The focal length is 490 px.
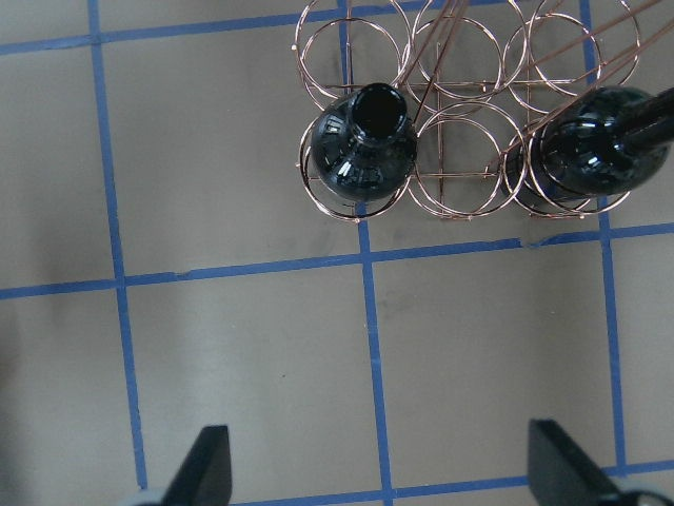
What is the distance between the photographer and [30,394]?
483mm

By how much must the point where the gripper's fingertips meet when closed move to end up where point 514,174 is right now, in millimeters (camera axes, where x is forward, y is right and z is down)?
(260, 137, -125)

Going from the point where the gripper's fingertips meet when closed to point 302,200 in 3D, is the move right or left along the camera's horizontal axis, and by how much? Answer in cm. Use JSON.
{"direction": "left", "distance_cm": 5.0}

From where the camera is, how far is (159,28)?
46.9 cm

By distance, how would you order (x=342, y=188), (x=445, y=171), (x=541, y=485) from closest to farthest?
(x=541, y=485), (x=342, y=188), (x=445, y=171)

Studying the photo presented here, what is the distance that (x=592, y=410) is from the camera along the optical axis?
0.48 metres

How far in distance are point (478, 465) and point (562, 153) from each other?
32.1cm

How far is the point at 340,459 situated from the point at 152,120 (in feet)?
1.25

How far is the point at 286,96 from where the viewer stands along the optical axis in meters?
0.47

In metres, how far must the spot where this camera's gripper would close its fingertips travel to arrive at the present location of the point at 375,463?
0.36

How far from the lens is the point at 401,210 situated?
1.558 ft

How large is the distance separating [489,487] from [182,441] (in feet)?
1.01

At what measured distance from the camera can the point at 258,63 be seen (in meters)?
0.47

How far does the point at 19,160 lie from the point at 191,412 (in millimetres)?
299

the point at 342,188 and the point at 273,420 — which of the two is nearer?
the point at 342,188

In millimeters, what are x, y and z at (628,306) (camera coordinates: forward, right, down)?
(478, 281, 56)

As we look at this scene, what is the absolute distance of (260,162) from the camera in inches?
18.64

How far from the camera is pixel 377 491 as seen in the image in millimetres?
486

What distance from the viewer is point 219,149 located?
1.552ft

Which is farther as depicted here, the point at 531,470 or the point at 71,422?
the point at 71,422

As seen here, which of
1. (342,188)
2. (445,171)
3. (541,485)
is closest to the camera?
(541,485)

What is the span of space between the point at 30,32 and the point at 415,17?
0.37 metres

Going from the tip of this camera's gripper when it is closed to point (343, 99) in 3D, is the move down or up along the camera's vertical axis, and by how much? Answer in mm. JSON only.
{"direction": "up", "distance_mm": 157}

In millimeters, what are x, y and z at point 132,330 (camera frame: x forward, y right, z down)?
(480, -208, 80)

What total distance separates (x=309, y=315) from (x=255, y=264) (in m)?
0.07

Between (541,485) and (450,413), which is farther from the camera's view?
(450,413)

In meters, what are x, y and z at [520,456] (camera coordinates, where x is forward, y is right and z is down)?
(0.484, 0.177, 0.206)
